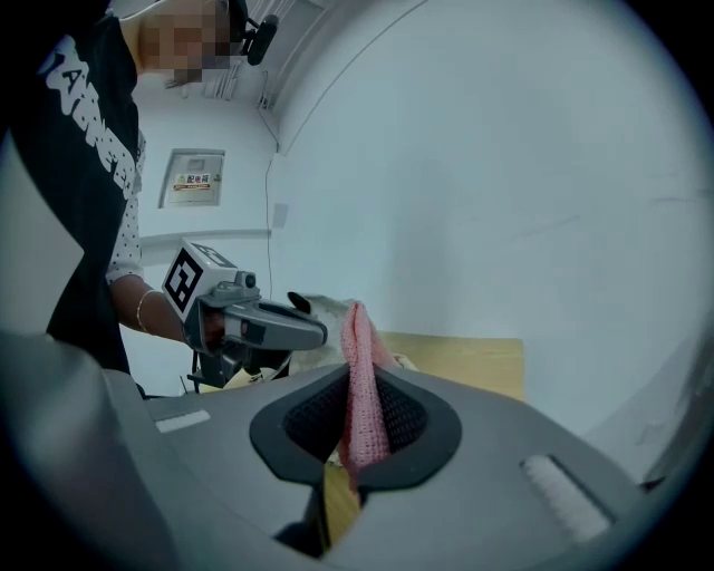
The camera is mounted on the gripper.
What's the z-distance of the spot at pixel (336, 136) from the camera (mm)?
689 millimeters, roughly.
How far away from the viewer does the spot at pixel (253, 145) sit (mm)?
About 1130 millimeters.
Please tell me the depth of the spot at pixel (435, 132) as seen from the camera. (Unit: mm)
368 millimeters or so.
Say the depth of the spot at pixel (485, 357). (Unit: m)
Approximately 0.286 meters.
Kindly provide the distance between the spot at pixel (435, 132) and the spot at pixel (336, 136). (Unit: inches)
They're about 21.7 inches apart.
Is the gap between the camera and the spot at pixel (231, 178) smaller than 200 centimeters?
yes
